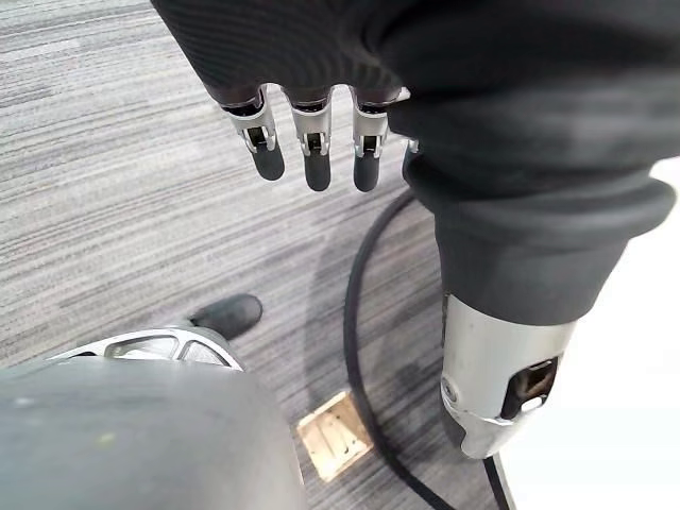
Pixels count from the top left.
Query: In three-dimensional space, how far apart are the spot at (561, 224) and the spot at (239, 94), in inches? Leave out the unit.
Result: 4.2
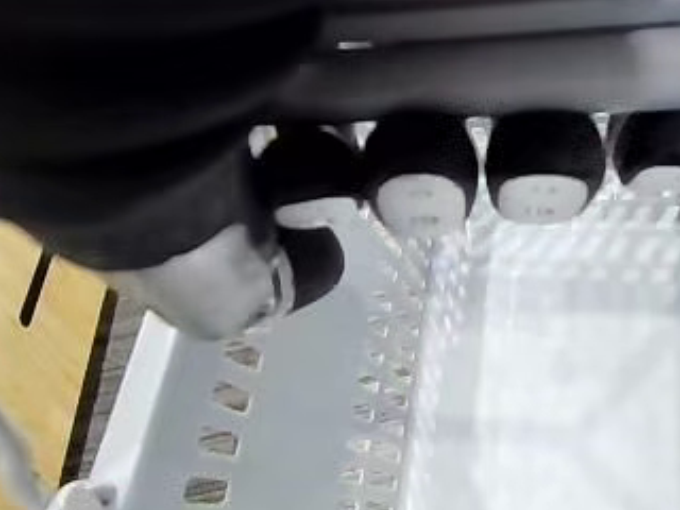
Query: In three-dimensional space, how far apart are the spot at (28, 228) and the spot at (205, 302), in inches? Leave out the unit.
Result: 1.0
